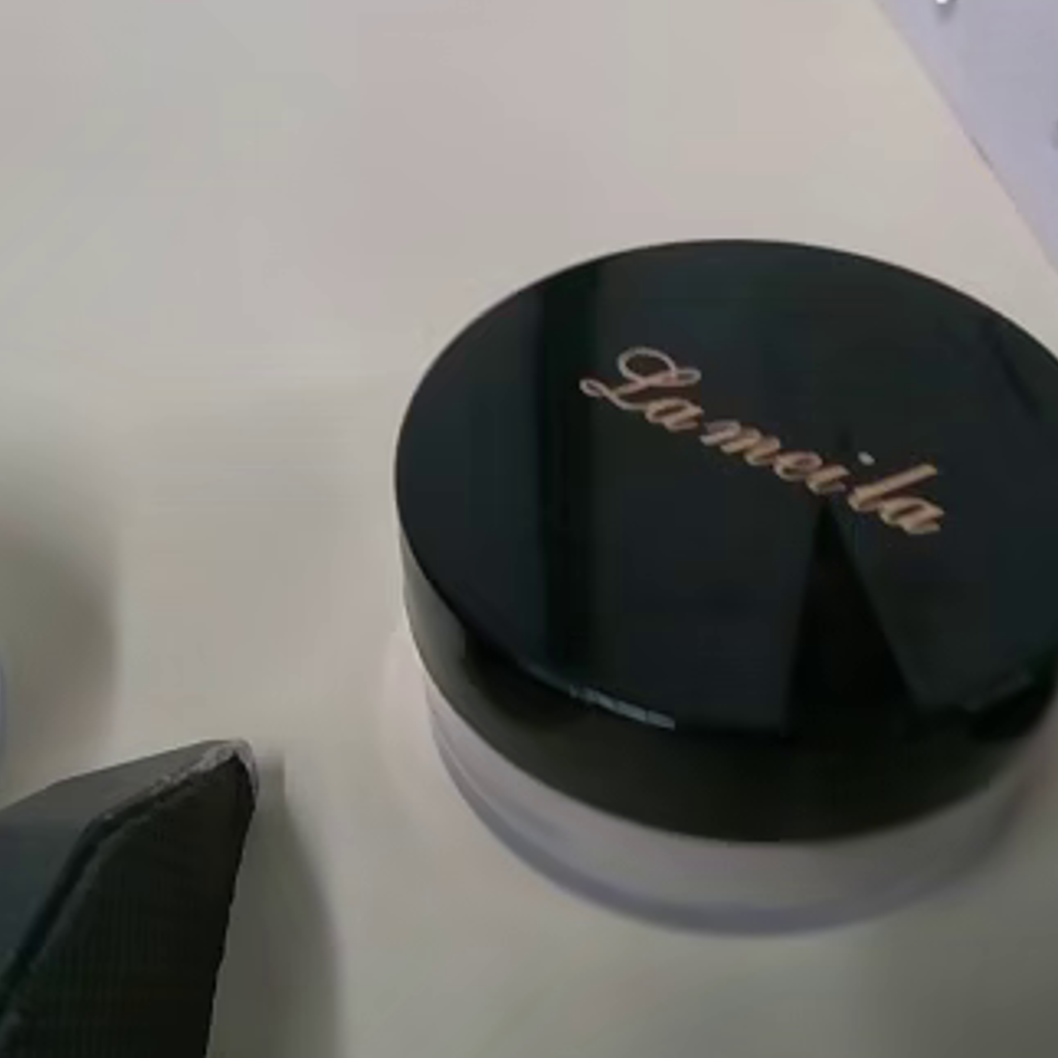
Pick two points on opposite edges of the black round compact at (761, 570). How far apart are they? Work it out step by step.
Physical size ≈ 5.3 cm
Opposite edges: (761, 244), (761, 925)
Apparent size = 925 − 244 = 681 px
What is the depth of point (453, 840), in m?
0.10
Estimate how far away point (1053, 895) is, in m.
0.10
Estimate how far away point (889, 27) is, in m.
0.19
